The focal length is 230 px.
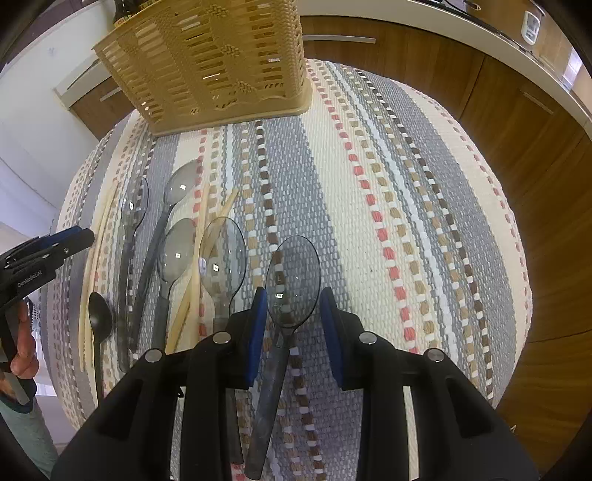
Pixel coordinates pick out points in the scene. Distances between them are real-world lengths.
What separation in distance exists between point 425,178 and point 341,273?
10.0cm

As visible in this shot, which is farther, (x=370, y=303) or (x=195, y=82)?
(x=195, y=82)

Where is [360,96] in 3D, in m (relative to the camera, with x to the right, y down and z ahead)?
(0.066, -0.145, 0.190)

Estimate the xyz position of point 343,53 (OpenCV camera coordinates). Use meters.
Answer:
(0.082, -0.320, 0.284)

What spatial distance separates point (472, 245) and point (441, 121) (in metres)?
0.131

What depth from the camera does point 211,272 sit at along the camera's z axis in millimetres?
143

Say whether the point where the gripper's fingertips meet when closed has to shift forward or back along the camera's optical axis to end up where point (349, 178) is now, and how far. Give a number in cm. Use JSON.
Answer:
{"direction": "forward", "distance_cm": 2.6}

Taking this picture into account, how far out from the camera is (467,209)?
0.135 meters

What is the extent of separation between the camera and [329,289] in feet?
0.384

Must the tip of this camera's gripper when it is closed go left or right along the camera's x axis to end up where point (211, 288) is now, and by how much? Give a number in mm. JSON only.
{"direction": "left", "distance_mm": 55}

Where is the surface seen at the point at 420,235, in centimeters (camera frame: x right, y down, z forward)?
(8.3, -0.4, 13.4)

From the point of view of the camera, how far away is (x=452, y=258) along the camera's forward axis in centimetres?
12.6

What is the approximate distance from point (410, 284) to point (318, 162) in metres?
0.108

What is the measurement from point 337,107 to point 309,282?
0.532ft

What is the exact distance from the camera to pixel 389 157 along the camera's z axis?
15.9cm

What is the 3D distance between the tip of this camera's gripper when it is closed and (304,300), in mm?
5

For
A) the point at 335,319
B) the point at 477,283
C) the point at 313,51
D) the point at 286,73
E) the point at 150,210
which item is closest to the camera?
the point at 335,319

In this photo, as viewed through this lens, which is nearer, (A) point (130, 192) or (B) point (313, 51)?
(A) point (130, 192)

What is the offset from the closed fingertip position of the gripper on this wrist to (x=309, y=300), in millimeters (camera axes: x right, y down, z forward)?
(7, -2, 0)

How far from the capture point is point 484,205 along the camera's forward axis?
13.5cm

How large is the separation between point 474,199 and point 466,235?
3.5 centimetres

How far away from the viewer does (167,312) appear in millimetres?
135

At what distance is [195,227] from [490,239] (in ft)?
0.729

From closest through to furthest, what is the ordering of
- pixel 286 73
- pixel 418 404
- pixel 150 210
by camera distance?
pixel 418 404 → pixel 286 73 → pixel 150 210

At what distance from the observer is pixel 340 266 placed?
0.134 m

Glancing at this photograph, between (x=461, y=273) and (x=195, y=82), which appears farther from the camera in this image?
(x=195, y=82)

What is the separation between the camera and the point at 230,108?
0.180 m
